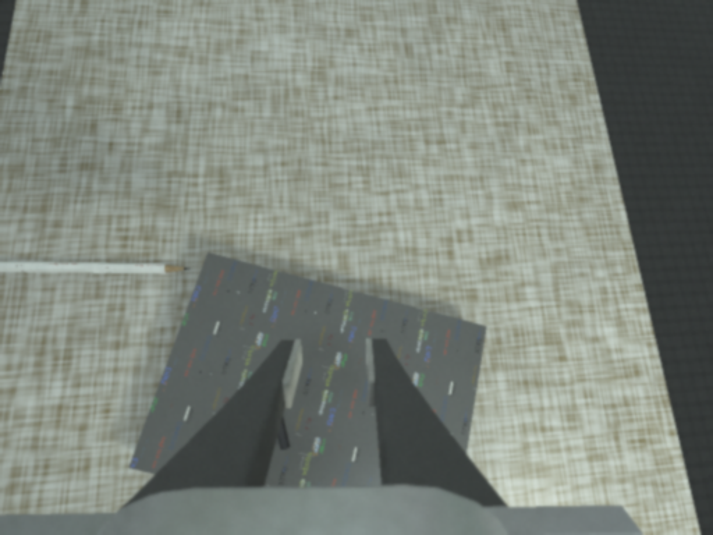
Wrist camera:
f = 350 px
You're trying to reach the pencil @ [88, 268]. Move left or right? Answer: Left
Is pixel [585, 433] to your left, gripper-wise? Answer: No
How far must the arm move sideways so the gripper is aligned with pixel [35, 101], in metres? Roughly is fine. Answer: Left: 0.24 metres
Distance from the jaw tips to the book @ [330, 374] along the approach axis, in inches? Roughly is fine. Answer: Around 3 inches
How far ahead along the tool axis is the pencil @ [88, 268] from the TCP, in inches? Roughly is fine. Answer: Around 4 inches
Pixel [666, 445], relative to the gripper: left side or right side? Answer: Right
